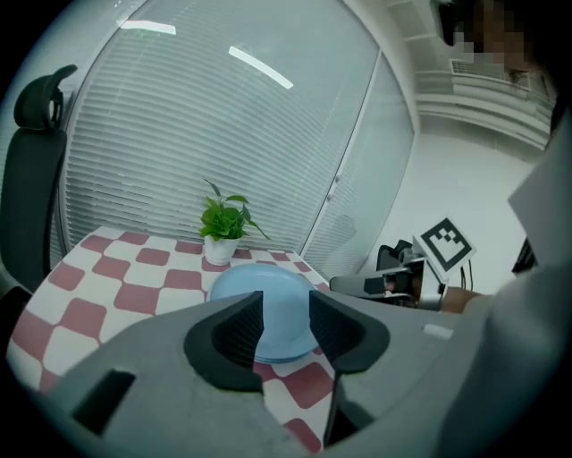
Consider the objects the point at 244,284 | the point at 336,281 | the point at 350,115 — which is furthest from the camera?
the point at 350,115

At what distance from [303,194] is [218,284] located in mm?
499

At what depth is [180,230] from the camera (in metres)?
0.398

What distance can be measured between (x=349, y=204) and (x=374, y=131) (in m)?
0.530

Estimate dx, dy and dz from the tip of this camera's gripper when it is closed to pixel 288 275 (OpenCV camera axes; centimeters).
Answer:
(-0.2, 8.6, 26.3)

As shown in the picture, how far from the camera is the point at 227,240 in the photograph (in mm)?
327

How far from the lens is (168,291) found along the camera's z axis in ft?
0.680

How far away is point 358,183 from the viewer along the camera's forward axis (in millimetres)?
778

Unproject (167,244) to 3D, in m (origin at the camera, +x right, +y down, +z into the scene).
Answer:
(-0.359, 0.055, 0.330)

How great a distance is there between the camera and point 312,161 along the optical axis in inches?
22.07

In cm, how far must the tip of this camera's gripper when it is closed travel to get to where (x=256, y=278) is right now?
26.8

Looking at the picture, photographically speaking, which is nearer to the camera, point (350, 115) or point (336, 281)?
point (336, 281)

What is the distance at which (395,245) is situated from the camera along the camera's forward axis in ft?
3.974

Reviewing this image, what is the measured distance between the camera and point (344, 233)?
904 mm

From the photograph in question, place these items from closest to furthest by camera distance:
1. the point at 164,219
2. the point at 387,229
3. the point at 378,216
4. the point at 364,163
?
the point at 164,219 → the point at 364,163 → the point at 378,216 → the point at 387,229

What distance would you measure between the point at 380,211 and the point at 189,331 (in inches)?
56.94

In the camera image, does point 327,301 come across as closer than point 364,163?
Yes

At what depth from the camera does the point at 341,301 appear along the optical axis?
0.082 meters

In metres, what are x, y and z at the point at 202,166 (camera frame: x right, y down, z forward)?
(-0.263, -0.188, 0.364)

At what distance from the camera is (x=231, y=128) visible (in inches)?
14.02

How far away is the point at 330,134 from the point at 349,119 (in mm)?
181

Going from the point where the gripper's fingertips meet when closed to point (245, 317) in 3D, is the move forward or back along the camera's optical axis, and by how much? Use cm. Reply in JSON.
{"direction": "back", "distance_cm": 2.8}

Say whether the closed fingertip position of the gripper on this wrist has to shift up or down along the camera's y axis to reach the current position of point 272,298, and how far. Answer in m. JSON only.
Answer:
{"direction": "down", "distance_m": 0.129}

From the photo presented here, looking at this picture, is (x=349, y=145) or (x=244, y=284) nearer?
(x=244, y=284)

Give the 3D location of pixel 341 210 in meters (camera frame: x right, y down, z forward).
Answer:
(0.340, -0.098, 0.785)

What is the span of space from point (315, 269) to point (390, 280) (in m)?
0.809

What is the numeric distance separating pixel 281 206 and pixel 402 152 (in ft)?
4.692
